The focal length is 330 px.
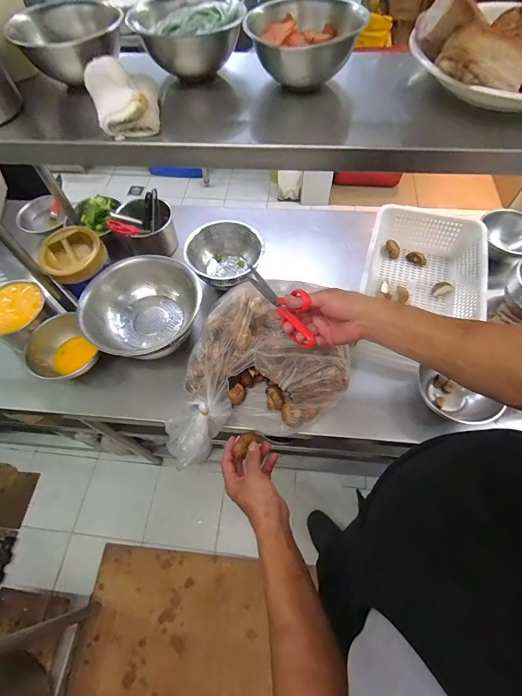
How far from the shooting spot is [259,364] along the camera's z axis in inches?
24.86

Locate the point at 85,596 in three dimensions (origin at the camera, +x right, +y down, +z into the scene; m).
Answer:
(-0.709, 1.001, 1.347)

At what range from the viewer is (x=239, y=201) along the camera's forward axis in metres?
1.036

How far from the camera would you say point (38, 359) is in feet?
2.551

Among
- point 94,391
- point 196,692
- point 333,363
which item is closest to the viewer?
point 333,363

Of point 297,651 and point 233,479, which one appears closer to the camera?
point 297,651

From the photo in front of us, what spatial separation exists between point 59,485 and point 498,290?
191.6 centimetres

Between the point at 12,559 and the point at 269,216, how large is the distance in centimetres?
179.4

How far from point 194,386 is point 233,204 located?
0.646m

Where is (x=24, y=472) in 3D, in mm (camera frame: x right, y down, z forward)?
(-1154, 607, 1628)

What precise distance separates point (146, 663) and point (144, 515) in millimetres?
505

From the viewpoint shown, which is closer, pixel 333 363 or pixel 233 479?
pixel 233 479

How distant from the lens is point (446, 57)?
1.256 feet

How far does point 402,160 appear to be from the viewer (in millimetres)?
416

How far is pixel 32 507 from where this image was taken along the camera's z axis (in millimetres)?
1557

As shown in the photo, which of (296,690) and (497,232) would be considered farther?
(497,232)

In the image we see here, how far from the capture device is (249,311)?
2.270 feet

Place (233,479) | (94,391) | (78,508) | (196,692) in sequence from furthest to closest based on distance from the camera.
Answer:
(78,508)
(196,692)
(94,391)
(233,479)

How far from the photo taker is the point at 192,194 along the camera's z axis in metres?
1.027

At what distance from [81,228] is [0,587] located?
1550mm

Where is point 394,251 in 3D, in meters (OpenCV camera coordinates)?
(0.376, -0.272, 0.939)

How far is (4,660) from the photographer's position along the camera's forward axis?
1038mm

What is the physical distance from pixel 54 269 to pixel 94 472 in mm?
1193
